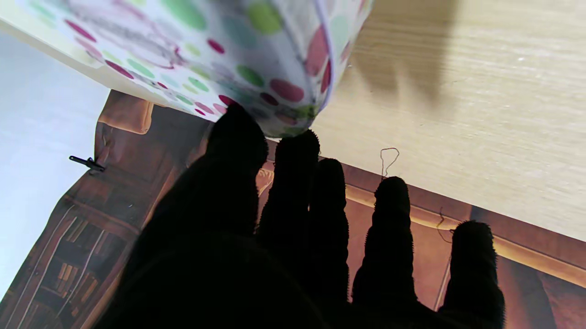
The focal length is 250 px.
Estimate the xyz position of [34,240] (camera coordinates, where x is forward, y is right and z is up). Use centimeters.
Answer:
(77.1, -83.4, -23.5)

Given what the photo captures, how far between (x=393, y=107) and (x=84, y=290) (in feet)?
3.087

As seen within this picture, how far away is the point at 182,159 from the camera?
81.7 cm

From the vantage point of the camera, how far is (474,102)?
0.169 m

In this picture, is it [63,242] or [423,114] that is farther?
[63,242]

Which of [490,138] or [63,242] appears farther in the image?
[63,242]

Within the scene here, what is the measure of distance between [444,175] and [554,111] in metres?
0.208

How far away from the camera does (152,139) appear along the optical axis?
84.2 centimetres

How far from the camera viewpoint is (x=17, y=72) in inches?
29.28

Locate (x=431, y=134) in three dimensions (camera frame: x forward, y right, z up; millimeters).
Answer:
(240, 127, 31)

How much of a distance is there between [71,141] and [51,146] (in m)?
0.056

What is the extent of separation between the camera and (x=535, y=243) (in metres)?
0.453

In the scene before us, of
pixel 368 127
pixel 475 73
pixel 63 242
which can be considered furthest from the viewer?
pixel 63 242

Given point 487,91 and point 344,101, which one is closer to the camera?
point 487,91

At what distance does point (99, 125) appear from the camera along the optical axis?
87.9cm

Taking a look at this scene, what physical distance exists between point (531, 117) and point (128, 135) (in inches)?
40.11

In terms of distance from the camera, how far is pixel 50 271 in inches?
29.02

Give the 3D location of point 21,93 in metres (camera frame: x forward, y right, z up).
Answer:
(0.766, -0.872, 0.225)

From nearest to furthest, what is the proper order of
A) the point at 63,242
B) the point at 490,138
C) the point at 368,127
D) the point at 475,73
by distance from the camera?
the point at 475,73, the point at 490,138, the point at 368,127, the point at 63,242

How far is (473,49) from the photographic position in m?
0.129

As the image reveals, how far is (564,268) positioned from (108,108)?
1.309 m

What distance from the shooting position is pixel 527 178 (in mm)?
244

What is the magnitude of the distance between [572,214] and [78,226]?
1.126 m
